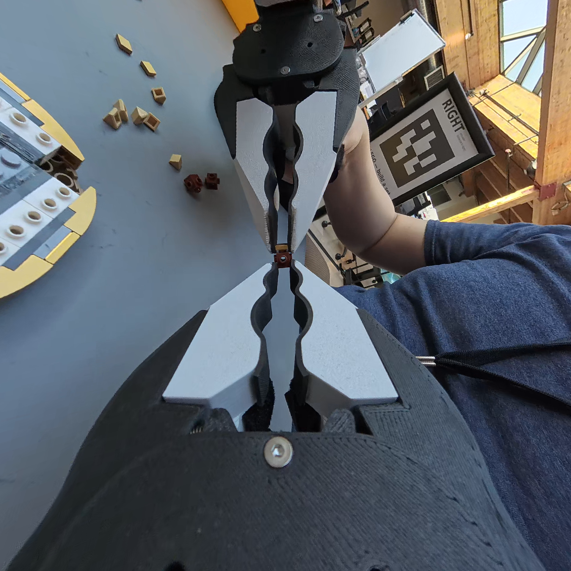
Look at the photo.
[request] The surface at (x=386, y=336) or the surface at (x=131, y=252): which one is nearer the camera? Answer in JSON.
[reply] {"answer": "surface at (x=386, y=336)"}
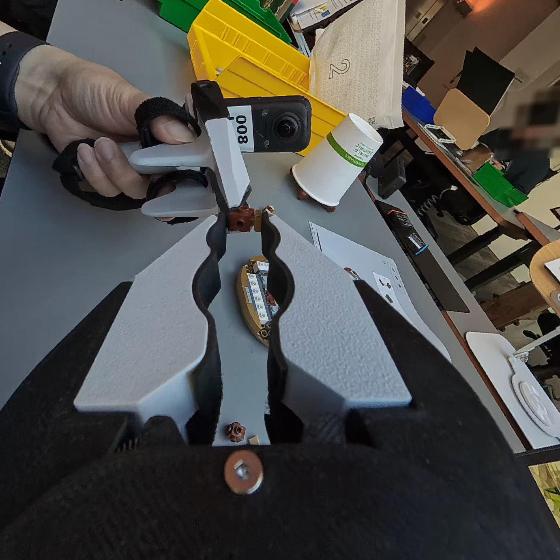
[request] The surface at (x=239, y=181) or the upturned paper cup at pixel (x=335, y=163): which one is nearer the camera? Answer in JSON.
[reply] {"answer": "surface at (x=239, y=181)"}
